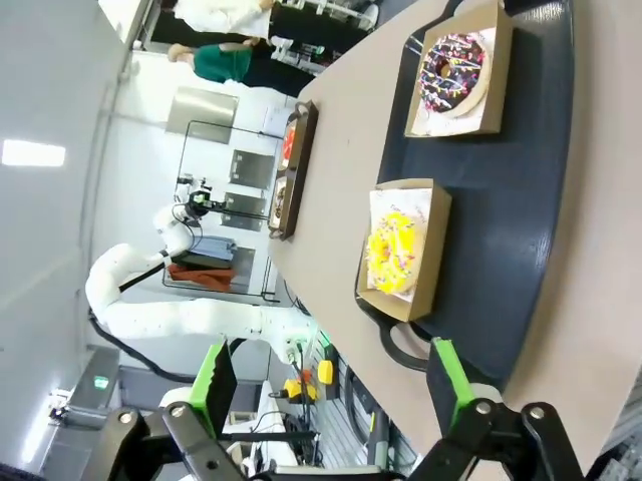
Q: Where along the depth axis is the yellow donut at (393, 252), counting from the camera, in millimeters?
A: roughly 399 millimeters
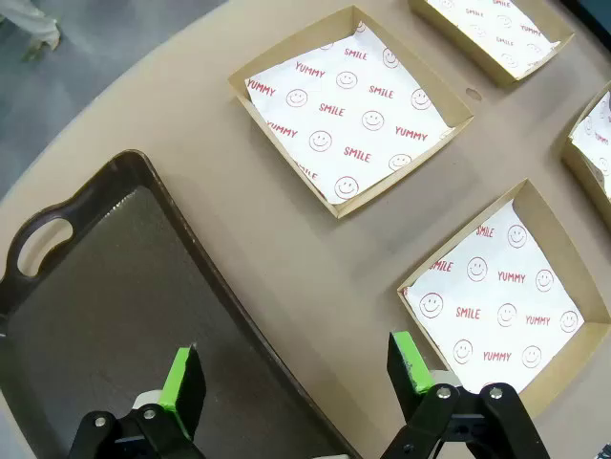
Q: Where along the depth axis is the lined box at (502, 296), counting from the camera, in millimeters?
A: roughly 230 millimeters
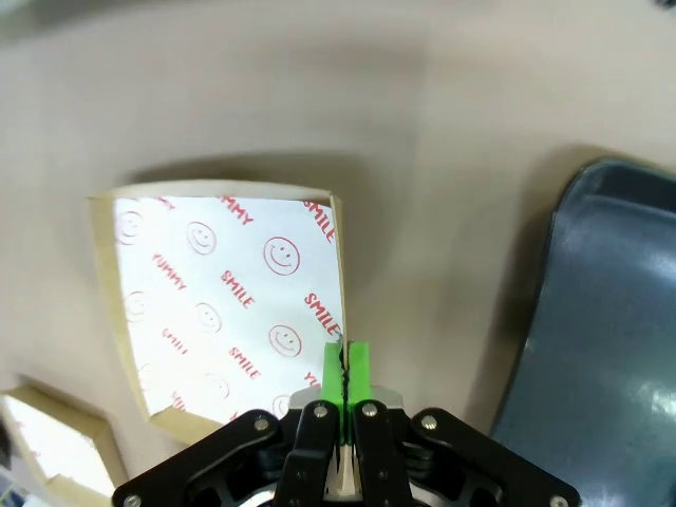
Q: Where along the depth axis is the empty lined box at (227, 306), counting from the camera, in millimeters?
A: roughly 172 millimeters
